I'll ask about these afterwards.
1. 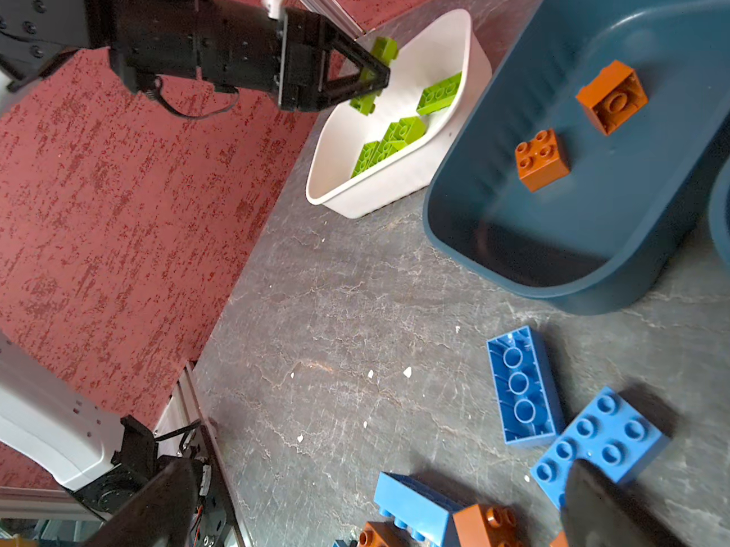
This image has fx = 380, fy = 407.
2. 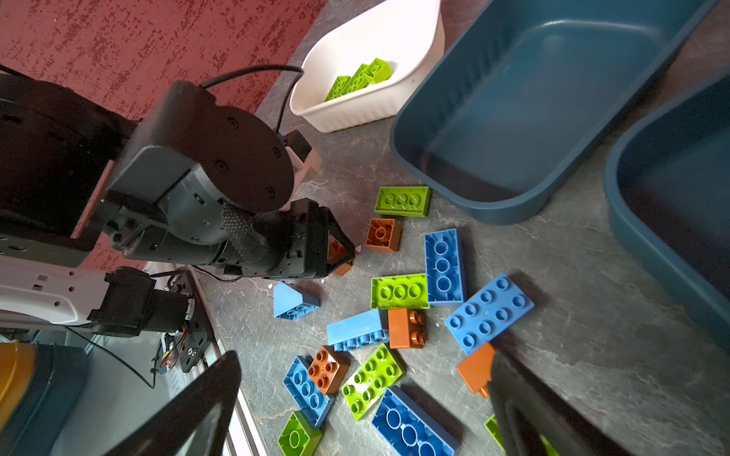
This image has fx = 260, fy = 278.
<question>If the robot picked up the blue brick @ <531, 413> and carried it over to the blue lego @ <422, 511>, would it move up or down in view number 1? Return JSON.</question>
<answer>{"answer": "down"}</answer>
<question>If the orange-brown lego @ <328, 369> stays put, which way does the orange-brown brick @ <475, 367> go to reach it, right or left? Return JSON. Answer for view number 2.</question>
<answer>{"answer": "left"}</answer>
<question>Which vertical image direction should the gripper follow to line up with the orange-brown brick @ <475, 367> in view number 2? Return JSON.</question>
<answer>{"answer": "down"}</answer>
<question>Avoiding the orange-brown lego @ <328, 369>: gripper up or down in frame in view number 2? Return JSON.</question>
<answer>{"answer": "up"}</answer>
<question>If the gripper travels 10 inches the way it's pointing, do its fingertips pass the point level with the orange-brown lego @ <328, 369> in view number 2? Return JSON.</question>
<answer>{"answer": true}</answer>
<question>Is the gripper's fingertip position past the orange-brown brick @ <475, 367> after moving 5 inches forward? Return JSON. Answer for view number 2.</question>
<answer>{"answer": true}</answer>
